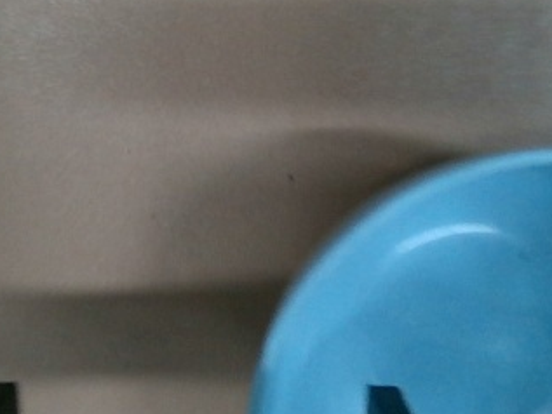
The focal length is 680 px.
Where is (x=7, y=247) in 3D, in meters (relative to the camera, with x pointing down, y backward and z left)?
(0.012, -0.193, 0.078)

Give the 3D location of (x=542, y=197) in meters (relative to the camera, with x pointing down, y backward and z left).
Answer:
(-0.003, -0.187, -0.072)

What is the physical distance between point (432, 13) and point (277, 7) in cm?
4.4

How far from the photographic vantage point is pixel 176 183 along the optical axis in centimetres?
19.3

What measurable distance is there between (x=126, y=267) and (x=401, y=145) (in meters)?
0.088

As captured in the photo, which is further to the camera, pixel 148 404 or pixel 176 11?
pixel 148 404

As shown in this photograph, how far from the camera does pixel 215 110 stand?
18.9cm

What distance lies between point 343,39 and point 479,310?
8.8 cm

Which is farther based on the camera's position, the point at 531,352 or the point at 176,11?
the point at 531,352

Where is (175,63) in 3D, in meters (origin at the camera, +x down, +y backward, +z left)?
(-0.040, -0.185, 0.028)

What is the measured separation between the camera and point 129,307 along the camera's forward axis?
20.1 centimetres

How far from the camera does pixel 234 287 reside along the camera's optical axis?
0.203m

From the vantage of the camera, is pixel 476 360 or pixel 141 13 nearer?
pixel 141 13

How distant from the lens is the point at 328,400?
19.8 centimetres

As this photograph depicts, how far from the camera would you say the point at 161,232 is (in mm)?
196

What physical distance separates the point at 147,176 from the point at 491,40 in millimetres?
105

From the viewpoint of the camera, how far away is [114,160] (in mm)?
190

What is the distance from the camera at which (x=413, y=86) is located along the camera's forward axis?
0.194m

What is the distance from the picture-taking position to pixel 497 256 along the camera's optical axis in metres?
0.198

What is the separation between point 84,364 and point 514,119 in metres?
0.147

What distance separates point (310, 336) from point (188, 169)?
2.31 inches
